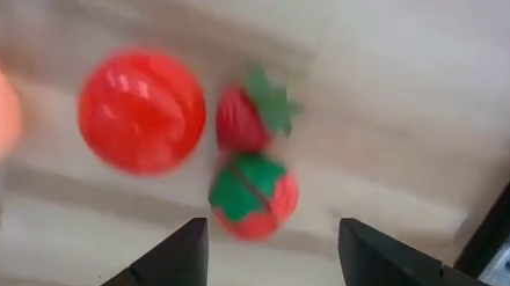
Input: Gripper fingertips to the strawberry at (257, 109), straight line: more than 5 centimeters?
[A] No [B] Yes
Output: [B]
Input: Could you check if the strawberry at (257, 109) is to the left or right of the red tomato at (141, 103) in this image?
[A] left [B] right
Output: [B]
